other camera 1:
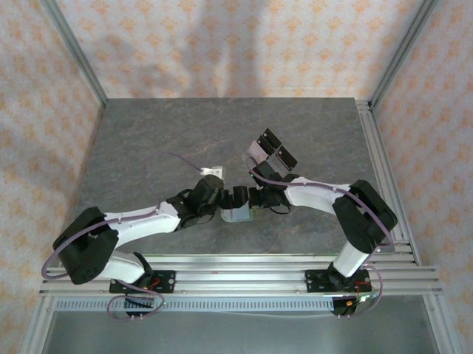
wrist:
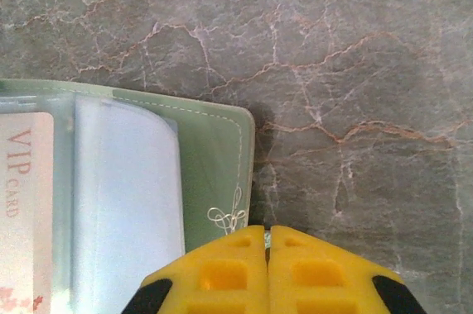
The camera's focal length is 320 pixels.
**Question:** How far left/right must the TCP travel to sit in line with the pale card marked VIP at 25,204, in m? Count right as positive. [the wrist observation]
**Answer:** -0.084

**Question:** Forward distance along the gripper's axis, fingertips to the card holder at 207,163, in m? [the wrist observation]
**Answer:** 0.024

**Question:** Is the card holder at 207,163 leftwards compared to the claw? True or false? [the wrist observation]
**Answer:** True.

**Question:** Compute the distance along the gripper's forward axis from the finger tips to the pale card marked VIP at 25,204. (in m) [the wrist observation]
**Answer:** 0.018

